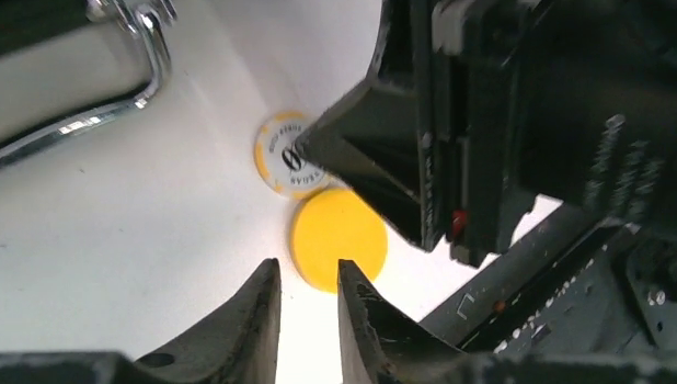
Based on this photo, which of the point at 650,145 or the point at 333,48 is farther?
the point at 333,48

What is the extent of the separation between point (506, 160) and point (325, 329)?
0.419ft

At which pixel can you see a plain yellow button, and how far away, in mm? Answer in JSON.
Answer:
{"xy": [340, 239], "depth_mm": 220}

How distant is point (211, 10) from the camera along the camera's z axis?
0.212 metres

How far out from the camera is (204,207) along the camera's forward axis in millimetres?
196

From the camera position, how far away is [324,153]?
0.199 m

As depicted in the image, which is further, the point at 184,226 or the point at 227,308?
the point at 184,226

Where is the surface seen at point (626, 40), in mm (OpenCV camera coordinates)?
(63, -33, 108)

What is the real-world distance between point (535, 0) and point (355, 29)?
0.517ft

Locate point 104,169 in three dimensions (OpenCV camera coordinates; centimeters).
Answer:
(-9.2, -0.9, 18.0)

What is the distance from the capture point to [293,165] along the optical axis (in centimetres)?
21.8

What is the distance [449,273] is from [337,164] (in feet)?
0.328

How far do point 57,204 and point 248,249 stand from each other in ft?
0.250

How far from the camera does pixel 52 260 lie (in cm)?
16.6

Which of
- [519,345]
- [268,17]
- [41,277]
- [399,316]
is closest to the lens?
[399,316]

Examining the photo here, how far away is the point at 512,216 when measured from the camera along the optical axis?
0.465 ft

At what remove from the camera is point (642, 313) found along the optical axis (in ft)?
1.046

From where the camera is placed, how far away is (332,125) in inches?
7.24
